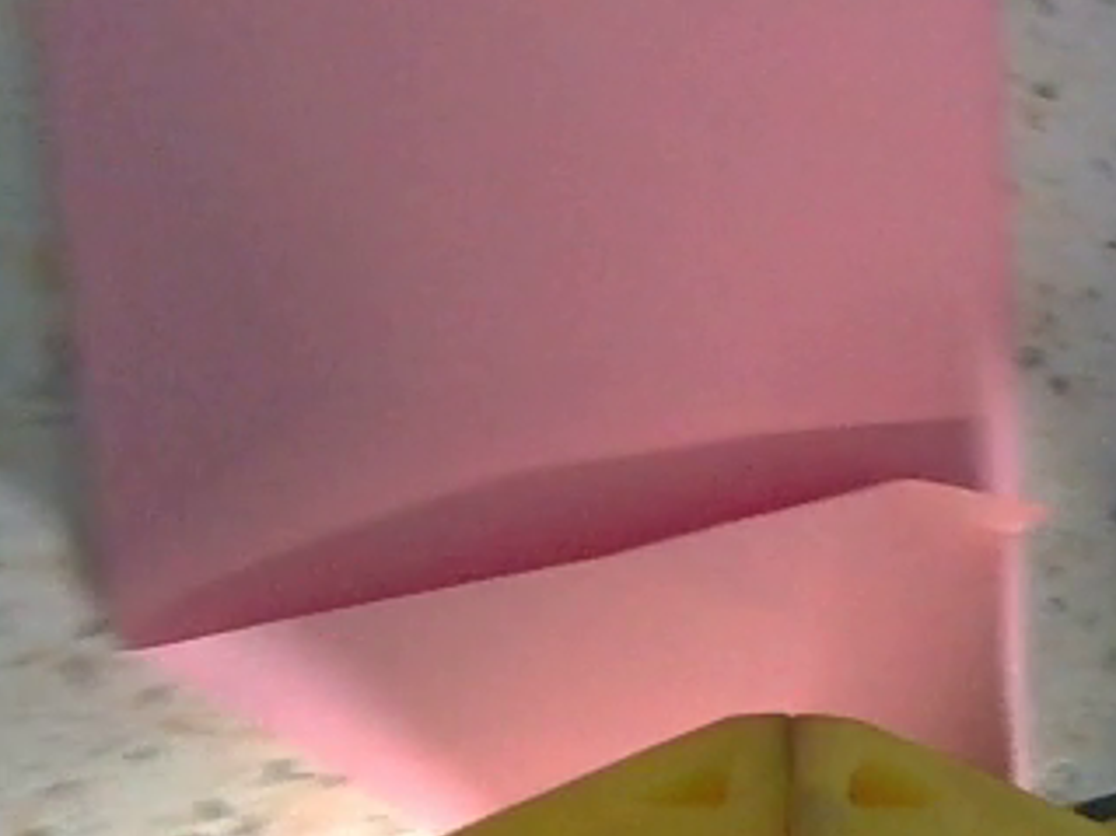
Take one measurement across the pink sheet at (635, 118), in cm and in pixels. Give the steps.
Real size ≈ 9.8 cm
Opposite edges: (52, 144), (1000, 102)
Size in pixels = sqrt((1000 - 52)^2 + (144 - 102)^2) = 949 px
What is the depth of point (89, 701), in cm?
11.2
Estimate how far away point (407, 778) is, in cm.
12.7
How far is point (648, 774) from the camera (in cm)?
8.1
